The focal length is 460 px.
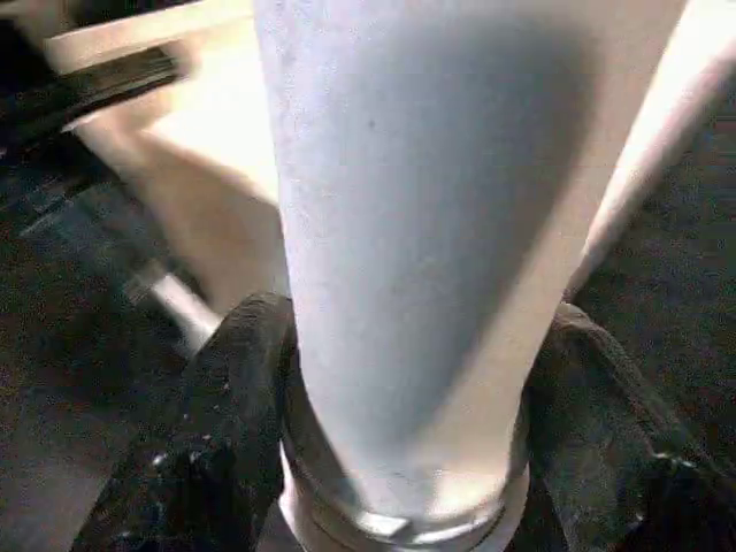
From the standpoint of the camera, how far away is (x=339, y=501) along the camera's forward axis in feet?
0.30

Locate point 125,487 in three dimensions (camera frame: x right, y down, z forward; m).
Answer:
(-0.031, 0.027, 0.058)

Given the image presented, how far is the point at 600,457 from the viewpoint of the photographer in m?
0.07

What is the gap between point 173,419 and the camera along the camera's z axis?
66 mm

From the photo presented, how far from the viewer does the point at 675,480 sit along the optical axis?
61mm

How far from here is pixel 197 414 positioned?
68 millimetres

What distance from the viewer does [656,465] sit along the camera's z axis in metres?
0.06

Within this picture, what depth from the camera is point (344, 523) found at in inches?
3.58

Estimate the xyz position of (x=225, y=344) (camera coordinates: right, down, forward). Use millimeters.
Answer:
(-25, 11, 80)

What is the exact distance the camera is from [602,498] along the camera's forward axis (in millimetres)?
69

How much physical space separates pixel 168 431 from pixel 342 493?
0.04m

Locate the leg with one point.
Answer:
(401, 230)
